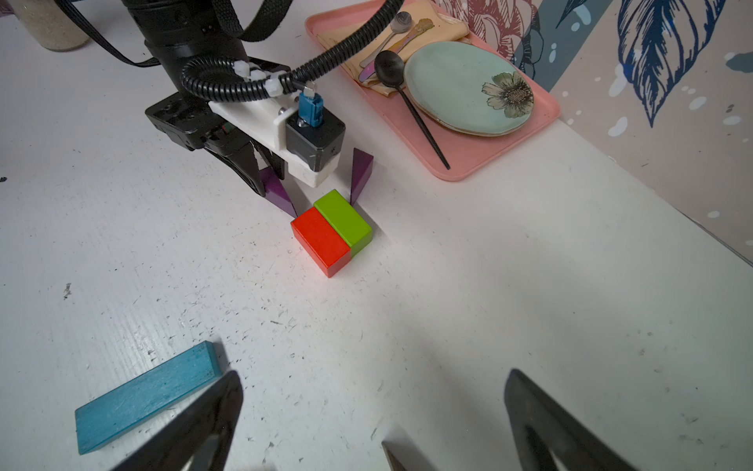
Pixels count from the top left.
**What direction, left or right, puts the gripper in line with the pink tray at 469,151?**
right

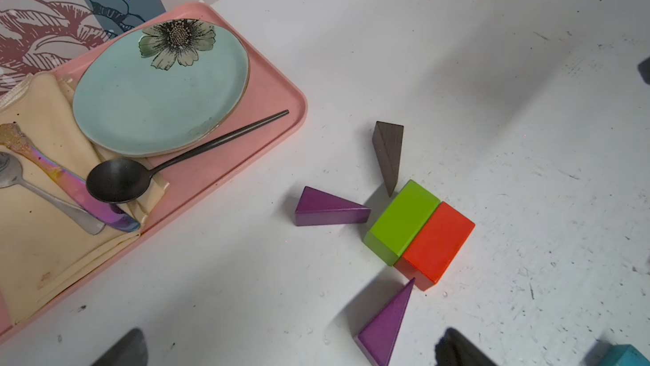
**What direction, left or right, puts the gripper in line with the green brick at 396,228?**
right

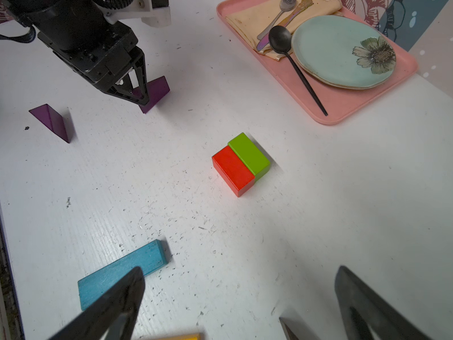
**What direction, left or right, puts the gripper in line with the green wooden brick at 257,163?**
right

